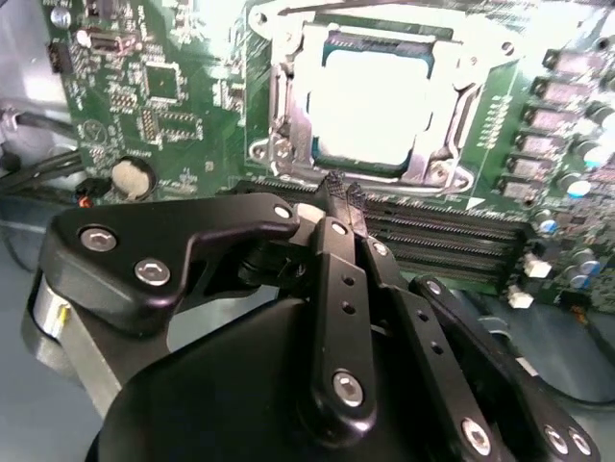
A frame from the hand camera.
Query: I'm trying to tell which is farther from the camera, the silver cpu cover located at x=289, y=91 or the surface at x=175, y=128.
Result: The surface at x=175, y=128 is further away.
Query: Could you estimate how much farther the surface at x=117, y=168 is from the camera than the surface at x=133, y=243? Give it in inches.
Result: Looks like 4.5in.
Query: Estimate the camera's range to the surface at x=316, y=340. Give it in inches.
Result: Roughly 2.7in from the viewpoint.
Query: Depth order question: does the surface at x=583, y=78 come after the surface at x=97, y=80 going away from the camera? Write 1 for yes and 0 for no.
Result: 0
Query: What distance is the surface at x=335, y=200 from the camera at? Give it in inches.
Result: The surface at x=335, y=200 sits about 5.7in away.
